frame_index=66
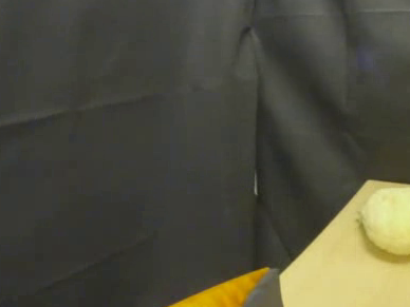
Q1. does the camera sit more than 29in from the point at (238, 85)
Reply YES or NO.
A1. YES.

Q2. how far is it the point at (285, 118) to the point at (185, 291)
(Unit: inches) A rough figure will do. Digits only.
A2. 27

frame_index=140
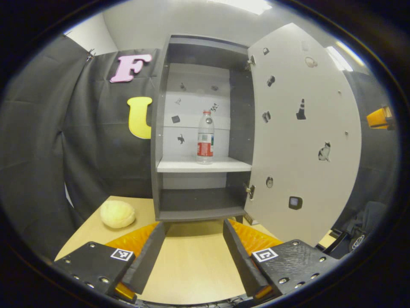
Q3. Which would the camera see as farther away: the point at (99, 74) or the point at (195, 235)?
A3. point at (99, 74)

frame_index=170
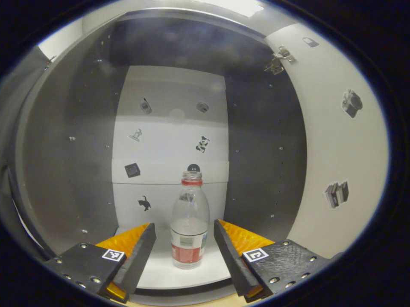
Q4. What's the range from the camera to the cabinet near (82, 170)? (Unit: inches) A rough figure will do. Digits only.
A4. 6

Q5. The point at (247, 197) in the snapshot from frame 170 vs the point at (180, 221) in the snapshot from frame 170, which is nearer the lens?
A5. point at (180, 221) in the snapshot from frame 170

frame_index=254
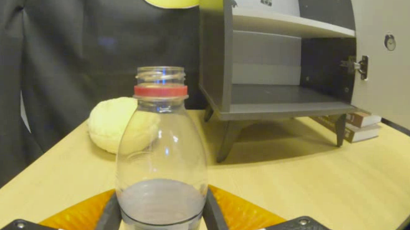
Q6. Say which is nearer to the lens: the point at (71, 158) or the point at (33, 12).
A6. point at (71, 158)

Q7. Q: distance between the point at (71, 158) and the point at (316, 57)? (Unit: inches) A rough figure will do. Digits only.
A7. 30

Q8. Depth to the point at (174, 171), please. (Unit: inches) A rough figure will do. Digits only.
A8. 4

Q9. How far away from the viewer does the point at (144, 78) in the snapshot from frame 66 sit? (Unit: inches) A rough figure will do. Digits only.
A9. 32

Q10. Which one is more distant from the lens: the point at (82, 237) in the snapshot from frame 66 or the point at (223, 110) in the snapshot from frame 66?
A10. point at (223, 110) in the snapshot from frame 66

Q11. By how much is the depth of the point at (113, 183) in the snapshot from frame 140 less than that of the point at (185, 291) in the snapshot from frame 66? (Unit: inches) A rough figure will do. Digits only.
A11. 9

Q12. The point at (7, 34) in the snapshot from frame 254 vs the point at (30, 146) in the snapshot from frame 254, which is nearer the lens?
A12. point at (7, 34) in the snapshot from frame 254

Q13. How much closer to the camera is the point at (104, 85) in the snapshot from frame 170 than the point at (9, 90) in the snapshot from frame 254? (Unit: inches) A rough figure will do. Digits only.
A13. 11

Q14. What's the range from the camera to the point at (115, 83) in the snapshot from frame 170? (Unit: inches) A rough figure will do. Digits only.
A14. 10

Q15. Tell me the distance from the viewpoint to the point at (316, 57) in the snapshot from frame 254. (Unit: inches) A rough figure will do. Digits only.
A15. 22

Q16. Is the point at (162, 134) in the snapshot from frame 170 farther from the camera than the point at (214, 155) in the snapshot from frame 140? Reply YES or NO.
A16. NO.

